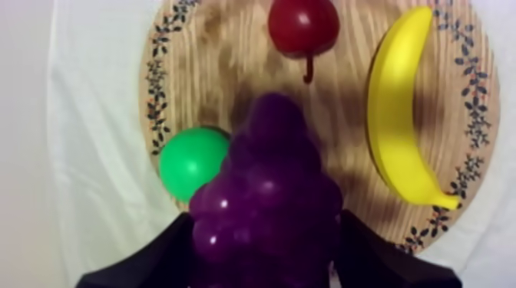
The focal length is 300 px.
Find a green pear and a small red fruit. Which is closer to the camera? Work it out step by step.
Green pear: pixel (188, 162), depth ≈ 22.7 cm
Small red fruit: pixel (302, 27), depth ≈ 18.3 cm
Depths: 18.3 < 22.7
Answer: small red fruit
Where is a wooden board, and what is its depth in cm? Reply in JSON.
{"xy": [223, 68], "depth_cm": 25.6}
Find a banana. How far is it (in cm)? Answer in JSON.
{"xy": [399, 115], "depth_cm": 18.8}
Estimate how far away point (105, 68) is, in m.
0.308
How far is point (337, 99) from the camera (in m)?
0.231
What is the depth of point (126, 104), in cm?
31.1
